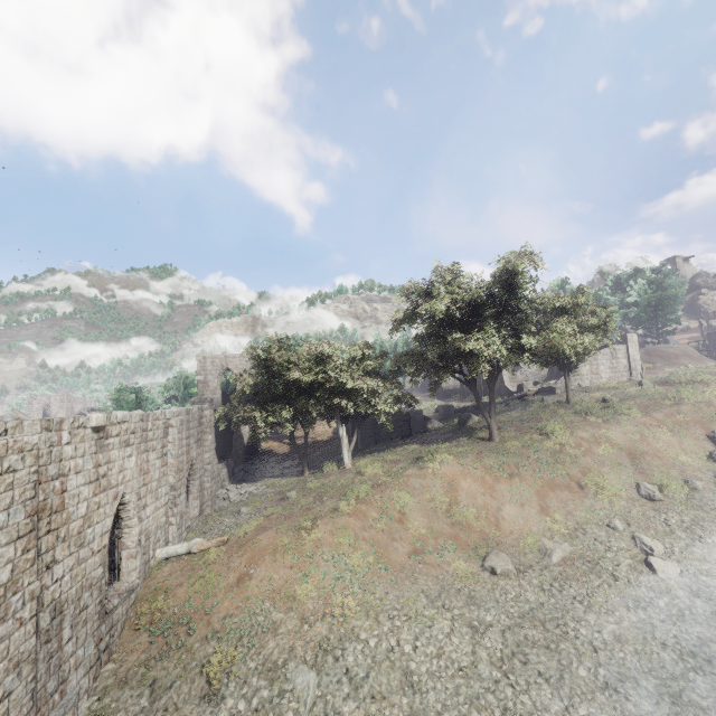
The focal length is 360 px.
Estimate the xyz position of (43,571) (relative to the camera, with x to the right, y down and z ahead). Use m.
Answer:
(-7.55, 5.11, 8.59)

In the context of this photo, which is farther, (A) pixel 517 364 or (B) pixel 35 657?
(A) pixel 517 364

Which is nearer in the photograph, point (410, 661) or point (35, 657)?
point (35, 657)

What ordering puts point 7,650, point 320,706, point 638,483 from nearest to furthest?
point 7,650 → point 320,706 → point 638,483

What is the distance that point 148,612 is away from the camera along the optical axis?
12.1 metres

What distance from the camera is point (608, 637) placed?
11.5 m

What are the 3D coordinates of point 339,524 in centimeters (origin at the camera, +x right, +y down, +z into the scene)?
(-80, 716, 1542)

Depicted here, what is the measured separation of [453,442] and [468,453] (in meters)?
3.44

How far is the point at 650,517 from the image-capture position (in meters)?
17.2

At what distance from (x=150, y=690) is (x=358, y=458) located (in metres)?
16.4

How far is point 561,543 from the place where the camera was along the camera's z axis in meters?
15.8

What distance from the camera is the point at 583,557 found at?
49.4ft

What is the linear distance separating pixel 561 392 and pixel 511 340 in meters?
17.2

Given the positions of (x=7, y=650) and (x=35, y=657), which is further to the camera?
(x=35, y=657)

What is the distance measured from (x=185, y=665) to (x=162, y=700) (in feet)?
2.94

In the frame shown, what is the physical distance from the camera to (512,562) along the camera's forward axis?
15.0 metres

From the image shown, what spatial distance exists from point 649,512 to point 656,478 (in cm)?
326

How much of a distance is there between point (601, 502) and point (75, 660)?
2152 cm

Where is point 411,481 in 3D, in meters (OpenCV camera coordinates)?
(2.77, 6.45, 18.69)

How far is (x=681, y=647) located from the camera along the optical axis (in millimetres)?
11094

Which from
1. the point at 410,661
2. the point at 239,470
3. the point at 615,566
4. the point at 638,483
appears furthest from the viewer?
the point at 239,470

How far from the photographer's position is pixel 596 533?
16344mm

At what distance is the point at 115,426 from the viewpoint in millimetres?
12219
